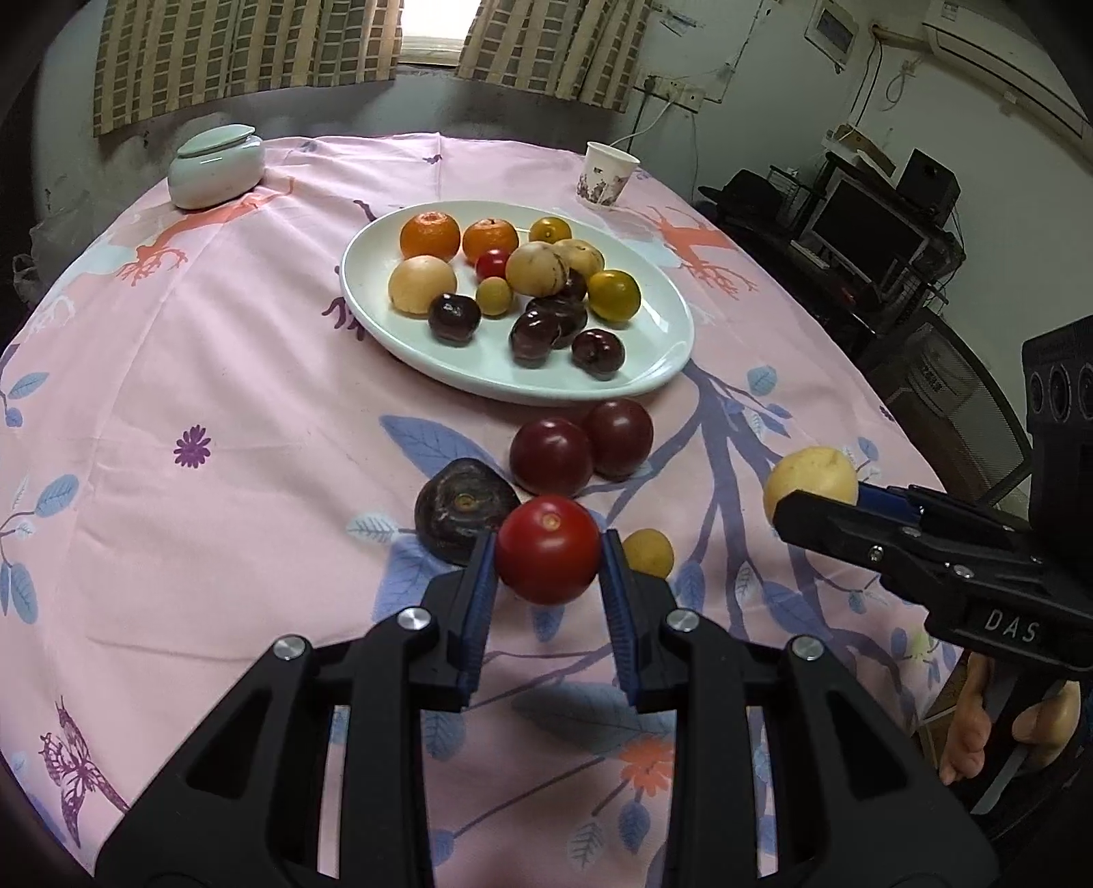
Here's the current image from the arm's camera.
To stop the small yellow fruit near (648, 551) from being pushed sideways into the dark flat fruit near (458, 503), which side of the small yellow fruit near (648, 551) should a stopper go on, left or right, as the camera sees it? Format: JSON
=> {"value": "left"}
Would a student be correct in claiming the camera is closer to the red tomato near (547, 548) than to the small yellow fruit near (648, 551)? Format: JSON
=> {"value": "yes"}
If each object's y is its pixel distance from the top edge of the image, which is nearer zero, the paper cup near (607, 175) or the red tomato near (547, 548)? Format: JSON
=> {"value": "the paper cup"}
Shooting from very close at one fixed distance, which of the paper cup near (607, 175) or the red tomato near (547, 548) would need fewer photos stitched together to cover all of it? Format: JSON
=> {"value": "the red tomato"}
